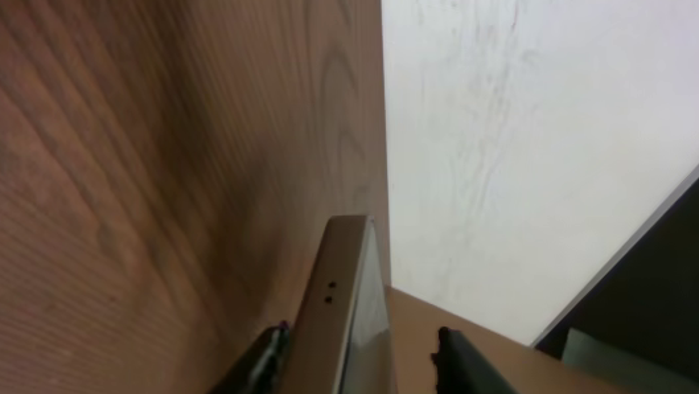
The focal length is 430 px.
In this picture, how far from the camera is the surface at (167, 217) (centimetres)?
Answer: ~29.2 cm
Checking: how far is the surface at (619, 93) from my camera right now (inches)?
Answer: ~15.2 in
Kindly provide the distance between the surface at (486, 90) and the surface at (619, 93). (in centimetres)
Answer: ~13.0 cm
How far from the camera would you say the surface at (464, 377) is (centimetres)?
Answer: ~7.0 cm
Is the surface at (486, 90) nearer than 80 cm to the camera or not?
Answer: Yep
